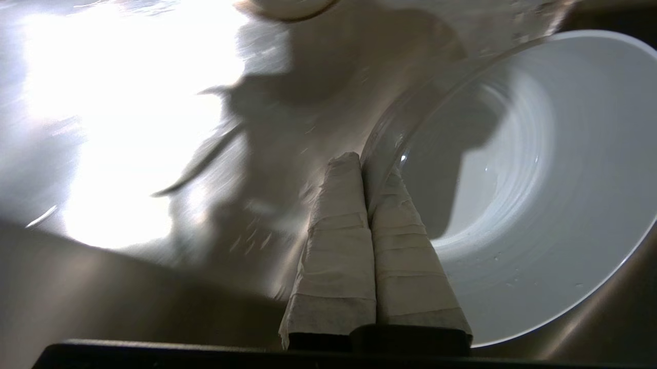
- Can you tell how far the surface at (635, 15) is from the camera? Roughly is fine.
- Approximately 23 cm.
